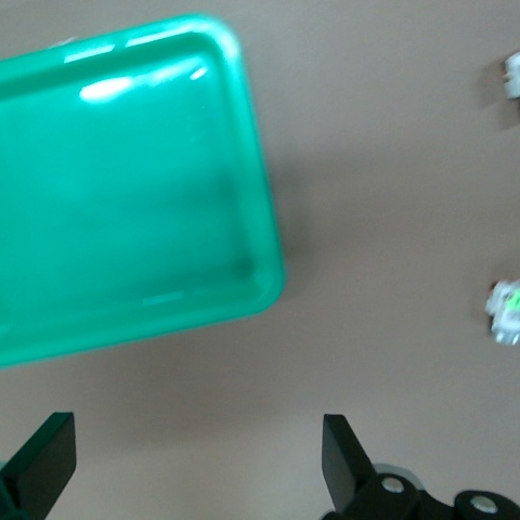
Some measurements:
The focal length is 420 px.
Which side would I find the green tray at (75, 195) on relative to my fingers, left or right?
left
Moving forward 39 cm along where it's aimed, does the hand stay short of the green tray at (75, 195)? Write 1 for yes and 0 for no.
0
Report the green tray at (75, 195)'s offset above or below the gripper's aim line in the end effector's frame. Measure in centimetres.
10.7 cm up
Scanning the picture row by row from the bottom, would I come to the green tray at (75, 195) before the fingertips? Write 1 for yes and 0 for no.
0
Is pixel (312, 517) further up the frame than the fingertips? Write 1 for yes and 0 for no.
0
